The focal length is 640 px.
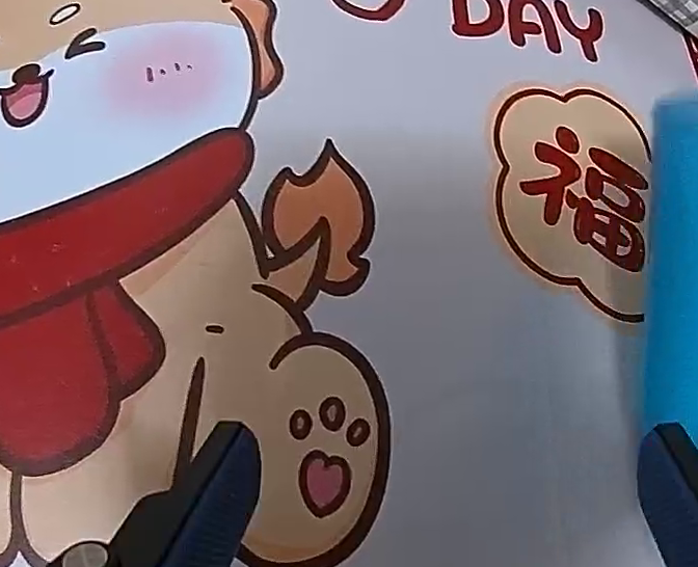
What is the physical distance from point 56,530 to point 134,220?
9.0cm

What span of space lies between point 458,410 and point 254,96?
11.8 cm

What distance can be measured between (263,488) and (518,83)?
6.50 inches

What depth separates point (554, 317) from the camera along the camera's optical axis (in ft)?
0.631

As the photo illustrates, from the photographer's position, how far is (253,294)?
0.180 metres

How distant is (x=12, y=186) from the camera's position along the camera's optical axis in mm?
178

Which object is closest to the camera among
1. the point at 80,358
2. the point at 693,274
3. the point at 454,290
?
the point at 693,274

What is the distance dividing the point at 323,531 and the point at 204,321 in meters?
0.065

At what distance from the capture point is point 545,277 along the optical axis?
19.6 centimetres

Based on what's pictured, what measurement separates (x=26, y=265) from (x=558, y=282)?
164 millimetres

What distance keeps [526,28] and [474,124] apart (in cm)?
5.8

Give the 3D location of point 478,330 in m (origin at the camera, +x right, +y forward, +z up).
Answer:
(0.038, 0.186, -0.014)

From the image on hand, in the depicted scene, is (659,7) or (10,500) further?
(659,7)

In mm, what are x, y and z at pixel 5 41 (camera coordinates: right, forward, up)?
(-126, 194, 84)

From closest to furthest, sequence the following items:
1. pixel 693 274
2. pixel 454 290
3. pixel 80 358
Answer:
pixel 693 274
pixel 80 358
pixel 454 290

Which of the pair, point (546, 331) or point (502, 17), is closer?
point (546, 331)

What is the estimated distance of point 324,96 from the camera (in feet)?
0.676

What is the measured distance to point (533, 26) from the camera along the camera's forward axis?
0.772 feet

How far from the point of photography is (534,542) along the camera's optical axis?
0.167 metres

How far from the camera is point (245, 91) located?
202mm

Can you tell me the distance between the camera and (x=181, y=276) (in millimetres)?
178

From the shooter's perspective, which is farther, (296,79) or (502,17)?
(502,17)

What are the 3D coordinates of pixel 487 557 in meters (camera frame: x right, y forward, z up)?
(0.037, 0.164, -0.077)
